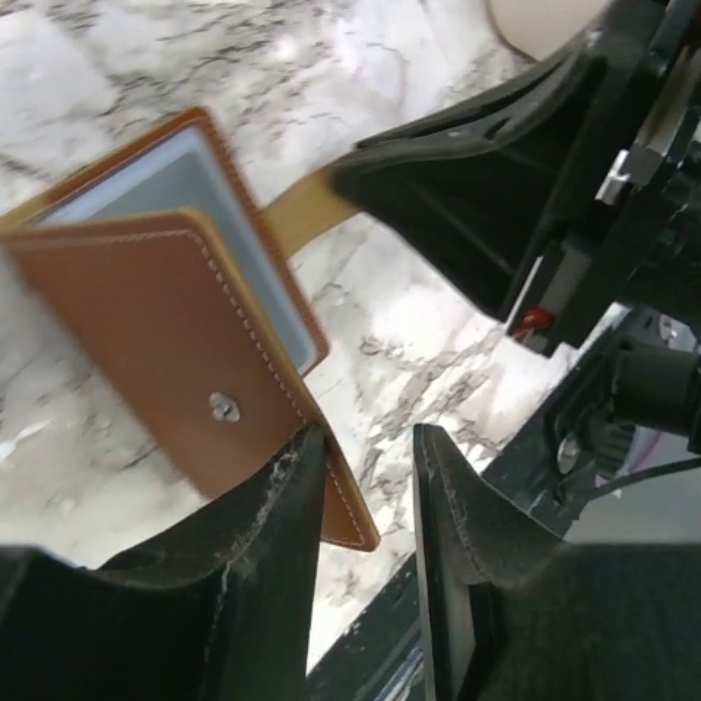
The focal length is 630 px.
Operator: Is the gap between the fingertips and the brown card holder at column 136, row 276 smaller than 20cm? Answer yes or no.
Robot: Yes.
